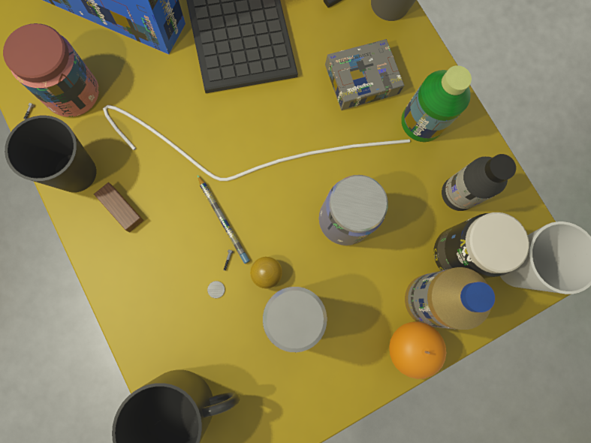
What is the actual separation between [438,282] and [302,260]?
179 millimetres

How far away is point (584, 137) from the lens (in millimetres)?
1707

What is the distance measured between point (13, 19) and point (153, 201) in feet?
1.078

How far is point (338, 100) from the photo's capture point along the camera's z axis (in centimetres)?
65.0

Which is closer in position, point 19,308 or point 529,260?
point 529,260

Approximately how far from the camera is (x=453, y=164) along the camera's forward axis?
0.647m

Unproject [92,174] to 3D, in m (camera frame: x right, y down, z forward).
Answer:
(-0.260, -0.060, 0.598)

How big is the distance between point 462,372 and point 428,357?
111.5 cm

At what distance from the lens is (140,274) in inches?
23.36

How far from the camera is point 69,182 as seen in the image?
552 mm

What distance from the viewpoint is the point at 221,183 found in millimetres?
622

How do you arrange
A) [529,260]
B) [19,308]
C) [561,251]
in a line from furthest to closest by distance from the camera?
[19,308], [561,251], [529,260]

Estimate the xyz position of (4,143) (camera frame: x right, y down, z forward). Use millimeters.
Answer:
(-981, -262, 1574)

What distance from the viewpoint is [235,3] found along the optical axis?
2.156 feet

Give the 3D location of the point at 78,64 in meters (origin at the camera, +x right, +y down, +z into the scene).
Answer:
(-0.261, -0.189, 0.561)

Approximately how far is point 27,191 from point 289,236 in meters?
1.290

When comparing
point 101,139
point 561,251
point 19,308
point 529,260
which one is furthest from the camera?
point 19,308

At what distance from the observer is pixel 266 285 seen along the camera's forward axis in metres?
0.570

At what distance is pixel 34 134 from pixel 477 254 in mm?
523

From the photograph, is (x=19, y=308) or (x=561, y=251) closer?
(x=561, y=251)

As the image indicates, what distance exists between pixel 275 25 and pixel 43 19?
0.322 meters

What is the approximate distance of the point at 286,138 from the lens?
0.639 m

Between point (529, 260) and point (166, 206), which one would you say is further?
point (166, 206)
